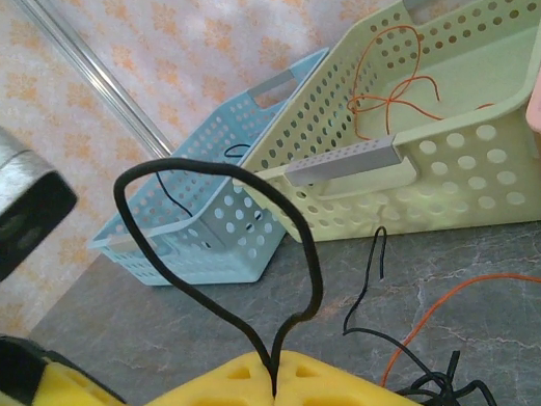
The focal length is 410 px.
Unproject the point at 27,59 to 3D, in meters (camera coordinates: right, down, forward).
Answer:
(-0.412, -0.243, 0.695)

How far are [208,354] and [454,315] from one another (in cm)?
18.5

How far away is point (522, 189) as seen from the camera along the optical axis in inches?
8.26

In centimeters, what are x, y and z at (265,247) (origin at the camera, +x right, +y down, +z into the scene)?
(-0.4, 3.8, 34.8)

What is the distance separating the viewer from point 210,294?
376mm

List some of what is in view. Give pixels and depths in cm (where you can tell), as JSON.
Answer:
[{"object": "black cable", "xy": [219, 242]}, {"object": "yellow-green basket", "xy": [427, 128], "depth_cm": 20.5}]

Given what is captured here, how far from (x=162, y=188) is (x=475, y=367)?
0.41 metres

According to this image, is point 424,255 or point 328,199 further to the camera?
point 328,199

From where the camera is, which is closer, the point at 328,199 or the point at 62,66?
the point at 328,199

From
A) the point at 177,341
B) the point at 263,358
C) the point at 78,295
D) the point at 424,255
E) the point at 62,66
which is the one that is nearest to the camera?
the point at 263,358

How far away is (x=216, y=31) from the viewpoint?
0.59 m

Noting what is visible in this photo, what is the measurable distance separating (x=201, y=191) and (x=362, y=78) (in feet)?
0.82

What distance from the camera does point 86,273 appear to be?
664mm

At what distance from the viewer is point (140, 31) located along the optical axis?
661 millimetres

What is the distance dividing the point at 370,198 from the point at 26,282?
0.61m

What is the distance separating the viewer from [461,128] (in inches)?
7.49

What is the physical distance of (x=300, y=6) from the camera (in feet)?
1.66

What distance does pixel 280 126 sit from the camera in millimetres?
365
